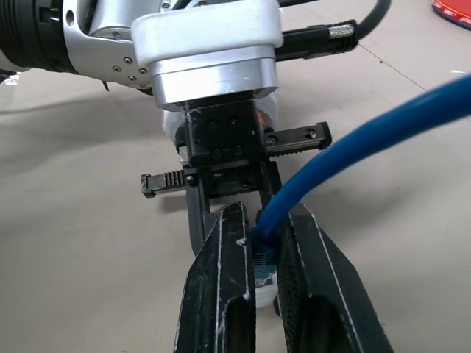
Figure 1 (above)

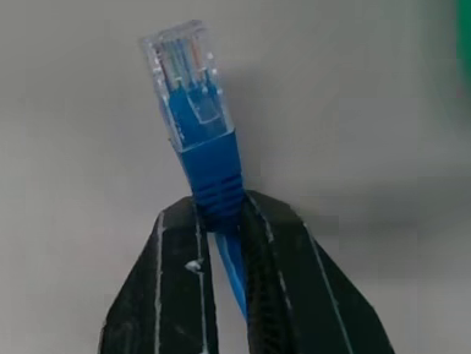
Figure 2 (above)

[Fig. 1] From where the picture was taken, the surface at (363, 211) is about 16.9 cm away.
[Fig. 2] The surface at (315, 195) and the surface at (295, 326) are 4.4 cm apart.
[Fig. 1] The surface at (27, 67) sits 18.3 cm from the camera.
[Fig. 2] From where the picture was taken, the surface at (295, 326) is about 6.5 cm away.
